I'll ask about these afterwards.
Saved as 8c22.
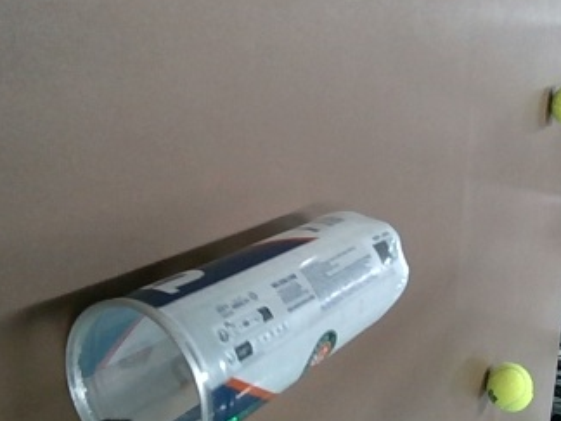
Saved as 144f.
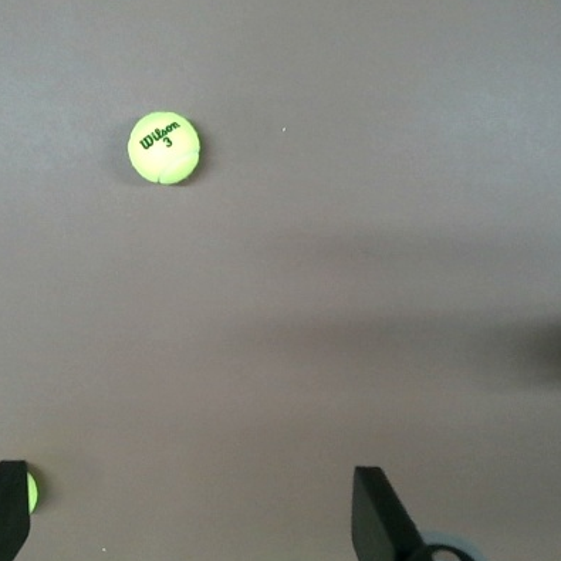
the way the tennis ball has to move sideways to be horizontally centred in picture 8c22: left.
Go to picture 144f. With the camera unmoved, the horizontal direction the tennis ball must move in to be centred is right.
